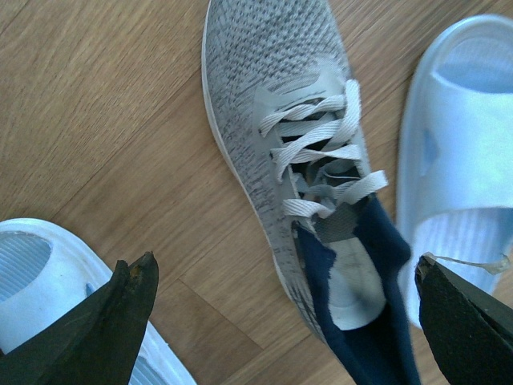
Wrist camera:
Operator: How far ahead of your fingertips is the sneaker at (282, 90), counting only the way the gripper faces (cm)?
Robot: Estimated 9 centimetres.
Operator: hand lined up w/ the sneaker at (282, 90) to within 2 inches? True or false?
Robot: True.
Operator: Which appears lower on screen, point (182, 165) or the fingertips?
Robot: The fingertips are lower in the photo.
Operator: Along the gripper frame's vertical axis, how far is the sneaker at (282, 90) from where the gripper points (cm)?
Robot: Move 4 centimetres up.
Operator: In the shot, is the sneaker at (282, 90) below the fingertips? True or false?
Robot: False.
